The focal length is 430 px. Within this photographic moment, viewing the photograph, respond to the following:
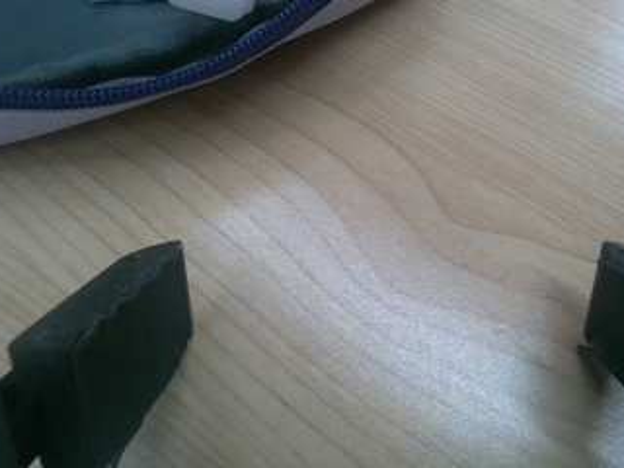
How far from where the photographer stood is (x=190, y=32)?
0.13 metres

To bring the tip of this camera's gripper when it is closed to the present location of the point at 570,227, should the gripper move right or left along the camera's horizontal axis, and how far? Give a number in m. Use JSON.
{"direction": "right", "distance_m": 0.048}

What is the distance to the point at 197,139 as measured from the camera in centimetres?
12.7

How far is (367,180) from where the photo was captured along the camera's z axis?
11.5 cm

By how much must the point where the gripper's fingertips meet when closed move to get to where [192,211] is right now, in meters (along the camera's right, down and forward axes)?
(-0.050, -0.012, 0.004)

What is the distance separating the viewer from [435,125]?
122 mm

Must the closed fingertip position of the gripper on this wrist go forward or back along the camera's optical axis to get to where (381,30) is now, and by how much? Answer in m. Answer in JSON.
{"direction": "forward", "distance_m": 0.031}

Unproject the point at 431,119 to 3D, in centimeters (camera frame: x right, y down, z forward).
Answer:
(3.6, -3.4, 12.3)

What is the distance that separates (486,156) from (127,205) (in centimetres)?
9.9

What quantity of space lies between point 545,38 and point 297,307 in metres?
0.12

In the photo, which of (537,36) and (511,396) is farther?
(537,36)

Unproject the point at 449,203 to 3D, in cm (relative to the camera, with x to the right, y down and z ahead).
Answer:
(3.7, -0.8, 11.0)

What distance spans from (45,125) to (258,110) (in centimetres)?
5.4

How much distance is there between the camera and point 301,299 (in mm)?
102

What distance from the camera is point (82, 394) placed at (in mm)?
55

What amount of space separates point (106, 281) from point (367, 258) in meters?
0.06

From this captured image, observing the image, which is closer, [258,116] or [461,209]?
[461,209]

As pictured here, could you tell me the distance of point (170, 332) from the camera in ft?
0.26

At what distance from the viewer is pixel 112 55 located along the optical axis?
0.431ft

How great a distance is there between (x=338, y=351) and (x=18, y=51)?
0.13 meters

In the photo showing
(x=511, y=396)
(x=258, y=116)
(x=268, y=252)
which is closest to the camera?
(x=511, y=396)

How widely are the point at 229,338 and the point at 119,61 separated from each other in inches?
3.49

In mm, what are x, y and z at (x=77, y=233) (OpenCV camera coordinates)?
(-60, 0, 115)

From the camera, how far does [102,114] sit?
0.11 meters

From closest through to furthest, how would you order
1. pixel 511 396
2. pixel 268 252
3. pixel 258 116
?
pixel 511 396, pixel 268 252, pixel 258 116

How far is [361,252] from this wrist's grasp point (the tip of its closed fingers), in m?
0.008

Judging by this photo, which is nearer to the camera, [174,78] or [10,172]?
[174,78]
